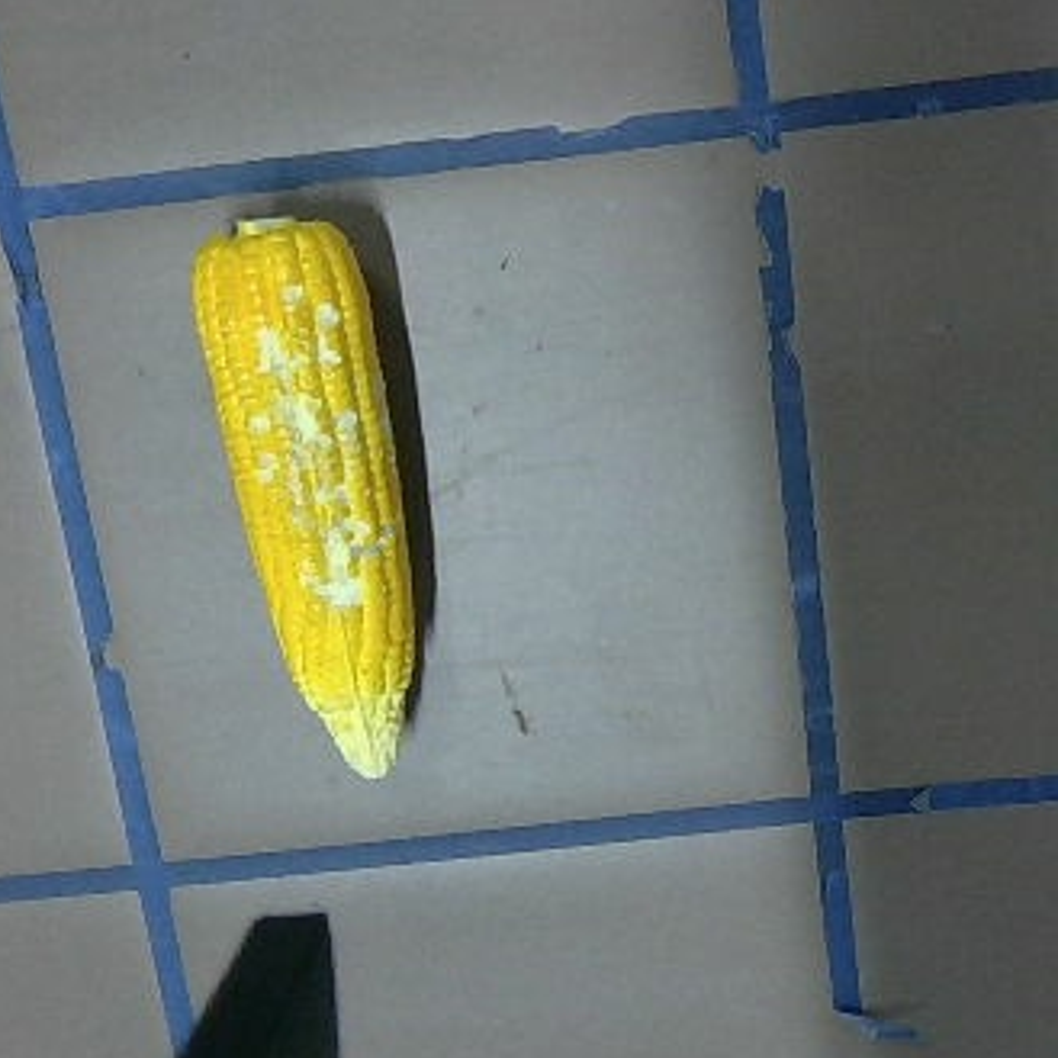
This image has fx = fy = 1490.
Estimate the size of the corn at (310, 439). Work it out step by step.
True span: about 18.2 cm
Edges: (262, 221), (385, 773)
Span in pixels = sqrt((385 - 262)^2 + (773 - 221)^2) = 566 px
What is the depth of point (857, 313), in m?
0.477
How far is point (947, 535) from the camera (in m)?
0.494
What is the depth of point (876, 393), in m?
0.483
